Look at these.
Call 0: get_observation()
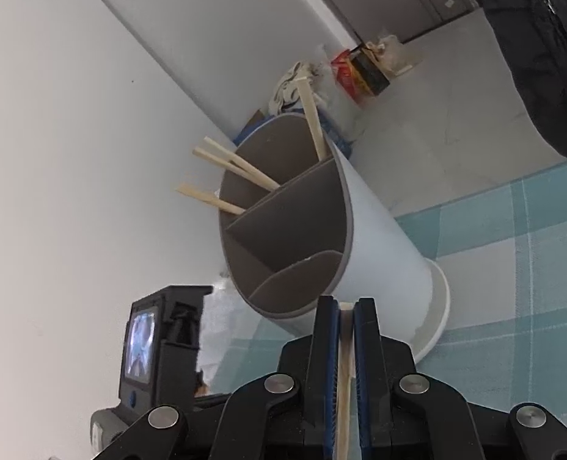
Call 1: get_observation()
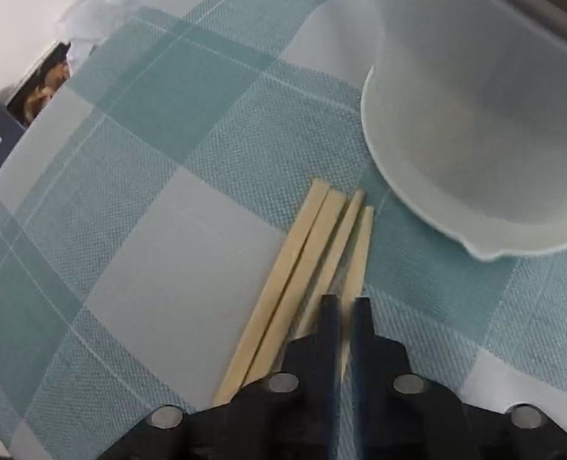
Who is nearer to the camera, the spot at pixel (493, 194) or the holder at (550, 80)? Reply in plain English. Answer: The holder at (550, 80), by the look of it.
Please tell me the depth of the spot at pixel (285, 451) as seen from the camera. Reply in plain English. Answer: The camera is 6.6 centimeters from the spot at pixel (285, 451).
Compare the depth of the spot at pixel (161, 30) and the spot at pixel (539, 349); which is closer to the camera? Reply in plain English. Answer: Looks like the spot at pixel (539, 349).
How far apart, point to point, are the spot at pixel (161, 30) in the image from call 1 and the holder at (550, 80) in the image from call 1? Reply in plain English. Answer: 20.6 centimeters
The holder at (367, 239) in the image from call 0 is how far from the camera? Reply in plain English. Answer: Its depth is about 20.9 centimeters.
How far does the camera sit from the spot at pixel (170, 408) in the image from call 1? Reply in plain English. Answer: Around 7.4 centimeters.
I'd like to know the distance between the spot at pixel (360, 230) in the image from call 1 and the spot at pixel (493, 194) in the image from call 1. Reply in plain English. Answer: 5.2 centimeters
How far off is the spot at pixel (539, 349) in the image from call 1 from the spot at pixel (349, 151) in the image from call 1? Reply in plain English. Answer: Just about 10.8 centimeters.
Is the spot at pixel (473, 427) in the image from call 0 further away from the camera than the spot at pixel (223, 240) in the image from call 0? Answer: No.
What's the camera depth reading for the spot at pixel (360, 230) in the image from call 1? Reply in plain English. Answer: I'd say 13.4 centimeters.
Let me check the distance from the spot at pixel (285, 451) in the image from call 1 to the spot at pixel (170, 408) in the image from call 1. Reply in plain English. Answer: Approximately 2.6 centimeters.
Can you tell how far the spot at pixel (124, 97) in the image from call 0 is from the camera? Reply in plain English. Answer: 120.0 centimeters or so.
